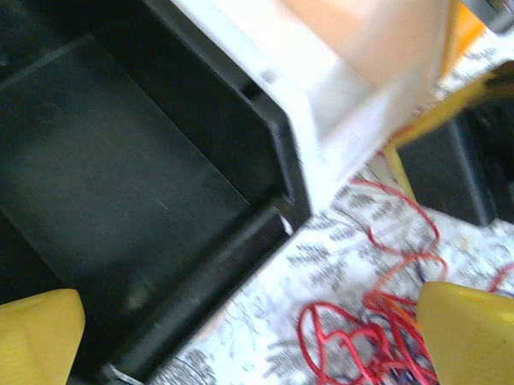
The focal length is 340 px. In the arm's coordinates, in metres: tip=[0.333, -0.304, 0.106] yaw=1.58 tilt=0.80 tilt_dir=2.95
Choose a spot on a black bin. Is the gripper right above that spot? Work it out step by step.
Black bin: pixel (119, 171)
Going straight down, the gripper lands at: (222, 299)
Offset right in the picture ≈ -0.053 m
Offset up in the picture ≈ 0.067 m
Picture right, in the arm's axes = (cos(yaw), sin(yaw)) = (cos(1.58), sin(1.58)) = (-0.009, 1.000)
Picture up, in the arm's axes = (-sin(yaw), cos(yaw)) = (-1.000, -0.009)
Move = offset right * picture right + offset up * picture up = -0.053 * (-0.009, 1.000) + 0.067 * (-1.000, -0.009) = (-0.067, -0.054) m
New position = tip + move = (0.333, -0.304) + (-0.067, -0.054) = (0.266, -0.358) m
Distance to move = sqrt((-0.067)^2 + (-0.054)^2) = 0.086 m
Lined up (within 0.02 m)? 0.086 >= 0.02, so no
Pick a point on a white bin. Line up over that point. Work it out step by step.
White bin: pixel (341, 85)
Going straight down, the gripper lands at: (222, 299)
Offset right in the picture ≈ 0.084 m
Offset up in the picture ≈ 0.135 m
Picture right, in the arm's axes = (cos(yaw), sin(yaw)) = (cos(1.58), sin(1.58)) = (-0.009, 1.000)
Picture up, in the arm's axes = (-sin(yaw), cos(yaw)) = (-1.000, -0.009)
Move = offset right * picture right + offset up * picture up = 0.084 * (-0.009, 1.000) + 0.135 * (-1.000, -0.009) = (-0.136, 0.083) m
New position = tip + move = (0.333, -0.304) + (-0.136, 0.083) = (0.197, -0.221) m
Distance to move = sqrt((-0.136)^2 + 0.083^2) = 0.159 m
Lined up already (within 0.02 m)? 0.159 >= 0.02, so no
